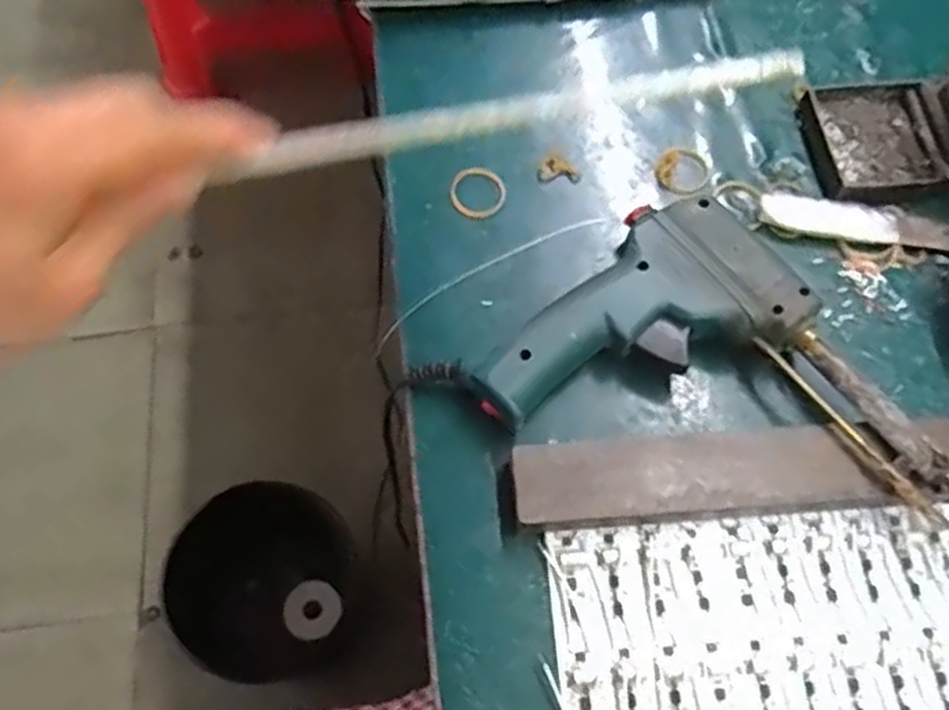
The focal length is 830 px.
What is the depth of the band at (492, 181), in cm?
43.5
